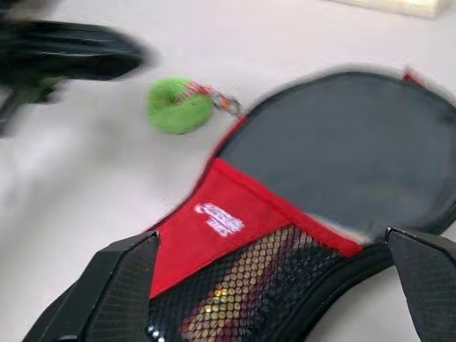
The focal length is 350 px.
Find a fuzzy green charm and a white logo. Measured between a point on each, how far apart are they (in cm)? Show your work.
Fuzzy green charm: at (174, 116), depth ≈ 30.9 cm
White logo: at (225, 224), depth ≈ 23.1 cm
Offset in the image plane ≈ 10.4 cm
Depth offset = 30.9 − 23.1 = 7.8 cm
Distance = √(offset in the image plane² + depth offset²) = √(10.4² + 7.8²) = 13.0 cm
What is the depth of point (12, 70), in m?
0.214
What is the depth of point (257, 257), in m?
0.213
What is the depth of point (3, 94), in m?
0.227
